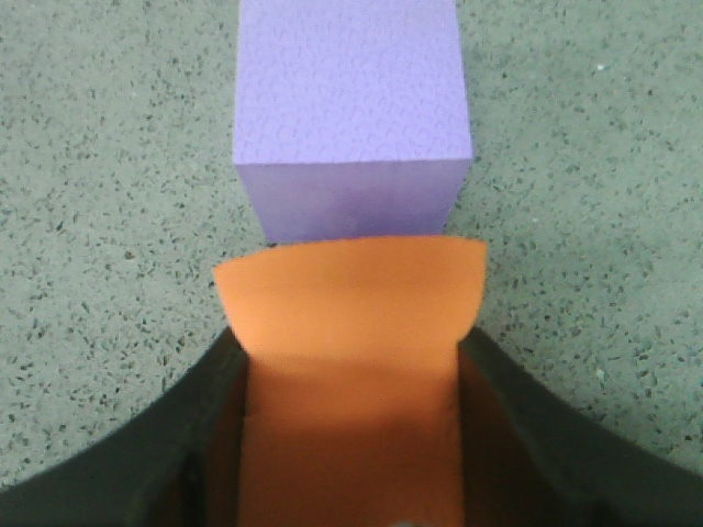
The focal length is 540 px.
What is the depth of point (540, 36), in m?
0.22
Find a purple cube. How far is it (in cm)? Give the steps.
Pixel: (353, 139)
Opposite edges: (235, 121), (468, 121)
Size in the image = 468 - 235 = 233 px
True size ≈ 6.0 cm
Distance = focal length * true size / size in the image = 540 * 6.0 / 233 = 13.9 cm
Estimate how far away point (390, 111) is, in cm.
13.9
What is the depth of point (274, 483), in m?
0.10
